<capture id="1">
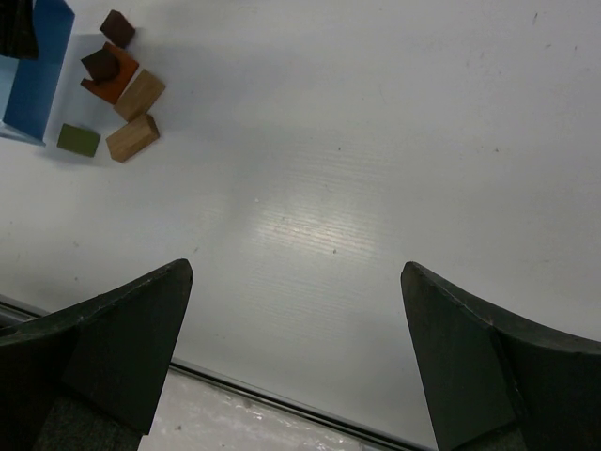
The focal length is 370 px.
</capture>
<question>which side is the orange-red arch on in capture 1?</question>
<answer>Left.</answer>
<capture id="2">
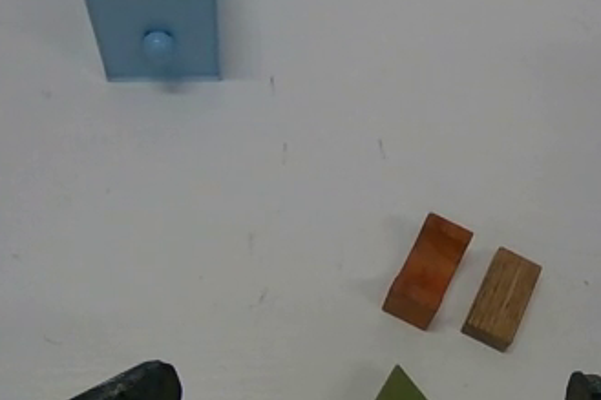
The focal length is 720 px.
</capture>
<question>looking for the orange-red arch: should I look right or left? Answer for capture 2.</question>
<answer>Right.</answer>
